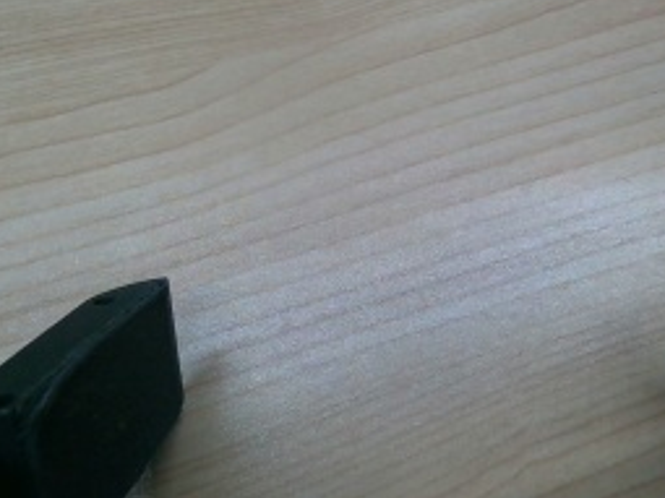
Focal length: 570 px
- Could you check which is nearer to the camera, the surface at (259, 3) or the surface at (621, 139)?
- Looking at the surface at (259, 3) and the surface at (621, 139), what sits nearer the lens is the surface at (621, 139).
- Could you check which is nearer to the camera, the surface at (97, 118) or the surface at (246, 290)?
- Looking at the surface at (97, 118) and the surface at (246, 290), what sits nearer the lens is the surface at (246, 290).
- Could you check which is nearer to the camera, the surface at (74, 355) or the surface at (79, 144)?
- Looking at the surface at (74, 355) and the surface at (79, 144), what sits nearer the lens is the surface at (74, 355).
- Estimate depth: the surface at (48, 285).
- The surface at (48, 285) sits 11.3 cm from the camera.
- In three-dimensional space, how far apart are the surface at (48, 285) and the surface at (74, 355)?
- The estimated distance from the surface at (74, 355) to the surface at (48, 285) is 5.7 cm.
